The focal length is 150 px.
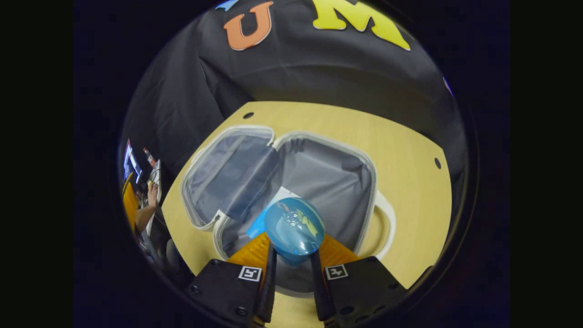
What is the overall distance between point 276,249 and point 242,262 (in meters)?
0.03

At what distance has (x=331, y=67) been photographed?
13.74 inches

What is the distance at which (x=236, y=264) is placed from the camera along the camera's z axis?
0.07 meters

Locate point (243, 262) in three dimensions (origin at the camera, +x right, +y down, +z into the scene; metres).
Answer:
(-0.031, 0.064, 0.081)

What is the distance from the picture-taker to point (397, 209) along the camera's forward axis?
0.26m

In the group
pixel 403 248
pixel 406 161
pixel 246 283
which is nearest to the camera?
pixel 246 283

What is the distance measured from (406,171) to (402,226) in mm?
160

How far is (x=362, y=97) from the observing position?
42.4 centimetres

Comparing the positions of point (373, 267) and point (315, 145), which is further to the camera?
point (315, 145)

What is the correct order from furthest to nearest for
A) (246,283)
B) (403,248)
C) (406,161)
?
(406,161) > (403,248) > (246,283)

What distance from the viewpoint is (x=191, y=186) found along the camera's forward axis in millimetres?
333

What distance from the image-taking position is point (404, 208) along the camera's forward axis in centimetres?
25.3

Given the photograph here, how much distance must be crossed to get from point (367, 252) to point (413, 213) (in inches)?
5.67

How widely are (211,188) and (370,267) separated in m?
0.33

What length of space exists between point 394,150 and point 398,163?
0.178 feet

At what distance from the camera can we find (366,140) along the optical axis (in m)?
0.38

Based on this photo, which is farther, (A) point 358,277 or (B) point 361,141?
(B) point 361,141

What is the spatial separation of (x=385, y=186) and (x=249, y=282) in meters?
0.34

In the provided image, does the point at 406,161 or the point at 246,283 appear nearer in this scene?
the point at 246,283

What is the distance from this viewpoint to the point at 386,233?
9.50 inches

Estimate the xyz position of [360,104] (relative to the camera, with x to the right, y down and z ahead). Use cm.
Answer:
(26.7, -31.4, 45.3)

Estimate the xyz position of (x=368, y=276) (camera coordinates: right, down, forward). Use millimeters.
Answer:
(45, 63, 57)

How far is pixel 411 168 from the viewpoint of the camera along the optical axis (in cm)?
29.9
